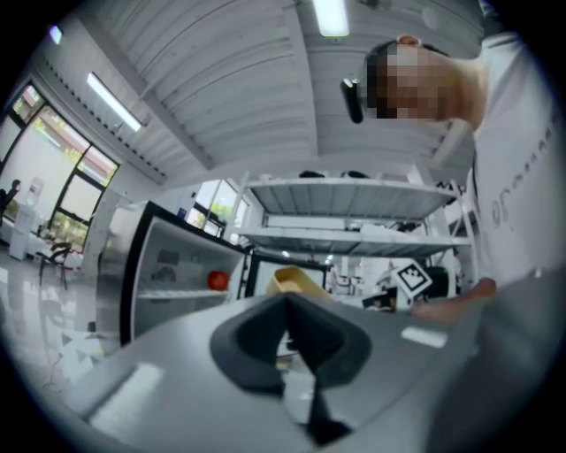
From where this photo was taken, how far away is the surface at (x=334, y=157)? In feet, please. Around 5 feet.
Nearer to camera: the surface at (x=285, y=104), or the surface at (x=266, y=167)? Closer: the surface at (x=285, y=104)
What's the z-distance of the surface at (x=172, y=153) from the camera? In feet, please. 6 feet, roughly.
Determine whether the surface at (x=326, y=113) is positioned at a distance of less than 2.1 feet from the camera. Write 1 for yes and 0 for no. 0
